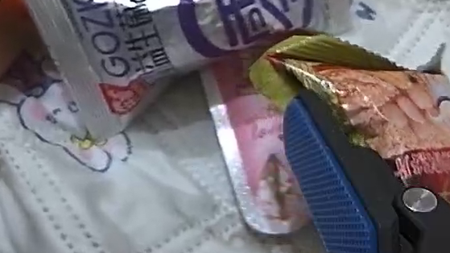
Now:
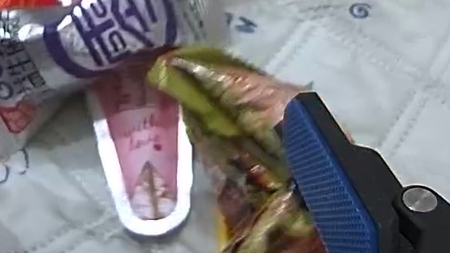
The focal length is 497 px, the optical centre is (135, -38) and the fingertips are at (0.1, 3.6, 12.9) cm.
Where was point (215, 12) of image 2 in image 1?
out of view
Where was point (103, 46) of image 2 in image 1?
[241, 24]
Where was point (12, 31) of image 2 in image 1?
[138, 0]
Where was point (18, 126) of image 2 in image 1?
[124, 108]
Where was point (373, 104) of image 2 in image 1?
out of view
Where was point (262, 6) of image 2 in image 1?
out of view
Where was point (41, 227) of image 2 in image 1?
[156, 225]
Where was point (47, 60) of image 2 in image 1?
[176, 36]
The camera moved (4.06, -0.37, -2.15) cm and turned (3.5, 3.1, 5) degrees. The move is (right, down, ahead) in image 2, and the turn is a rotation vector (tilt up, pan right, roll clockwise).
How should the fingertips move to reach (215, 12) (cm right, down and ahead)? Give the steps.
Same point in image 1: out of view, so can't triangulate
Depth by eye ~ 21.7 cm
Right of the camera = (x - centre x) * depth / focal length = (215 - 135) * 21.7 / 497 = 3.5 cm
Down from the camera = (y - centre y) * depth / focal length = (12 - (-38)) * 21.7 / 497 = 2.2 cm
From the fingertips = (right, down, depth) - fingertips = (3.5, 2.2, 21.7) - (0.1, 3.6, 12.9) = (3.4, -1.4, 8.8) cm
Between the fingers? no
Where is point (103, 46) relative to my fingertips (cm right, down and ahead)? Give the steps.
Same point in image 1: (241, 24)
Lens distortion: small
Corrected for the turn = (241, 24) rotated by (-3.5, -3.1, -5) degrees = (220, 46)
Disparity in x = 220 - 103 = 117 px
Pixels from centre = 220 - 135 = 85 px
Depth = (focal length * move right - pixels from centre * move ahead) / disparity = (497 * 4.06 - 85 * (-2.15)) / 117 = (2017.82 - (-182.75)) / 117 = 2200.57 / 117 = 18.8 cm
Right of the camera = (x - centre x) * depth / focal length = (103 - 135) * 18.8 / 497 = -1.2 cm
Down from the camera = (y - centre y) * depth / focal length = (46 - (-38)) * 18.8 / 497 = 3.2 cm
From the fingertips = (right, down, depth) - fingertips = (-1.2, 3.2, 18.8) - (0.1, 3.6, 12.9) = (-1.3, -0.4, 5.9) cm
Between the fingers? no
